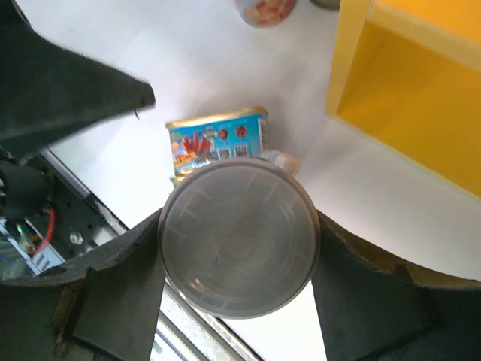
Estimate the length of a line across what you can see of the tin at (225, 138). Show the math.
Real size ≈ 9.1 cm
Edge pixels: (171, 149), (266, 130)
Size in pixels = √((266 - 171)² + (149 - 130)²) = 97 px
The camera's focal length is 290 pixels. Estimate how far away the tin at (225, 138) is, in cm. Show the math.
Distance = focal length × real size / size in pixels = 290 × 9.1 / 97 = 27.2 cm
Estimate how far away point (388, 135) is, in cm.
27.6
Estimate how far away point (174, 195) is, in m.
0.114
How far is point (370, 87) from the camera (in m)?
0.281
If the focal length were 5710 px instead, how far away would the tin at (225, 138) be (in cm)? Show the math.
Distance = focal length × real size / size in pixels = 5710 × 9.1 / 97 = 535.7 cm
